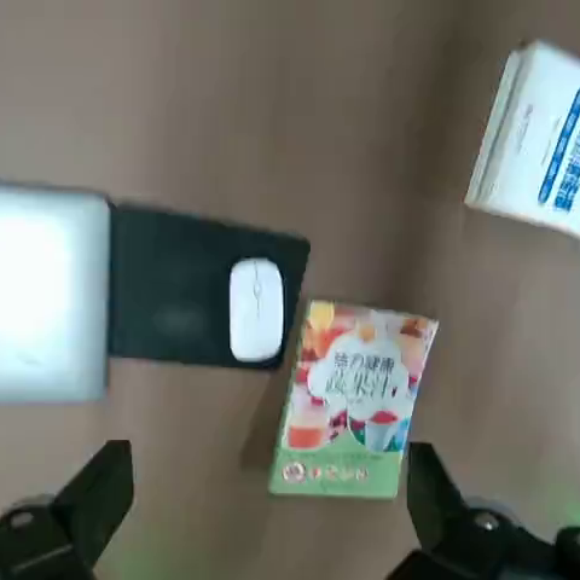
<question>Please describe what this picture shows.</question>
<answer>The picture shows a brown surface seen from above, holding part of a silver laptop, a dark mat with a computer mouse, a colourful book and a partly visible white object with blue markings, with black gripper jaws at the lower edge.</answer>
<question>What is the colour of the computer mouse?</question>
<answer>White</answer>
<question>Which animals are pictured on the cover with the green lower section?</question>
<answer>None; it shows fruit and drinks.</answer>
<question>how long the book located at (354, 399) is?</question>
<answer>9.6 in</answer>
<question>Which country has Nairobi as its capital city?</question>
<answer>Nairobi is the capital city of Kenya.</answer>
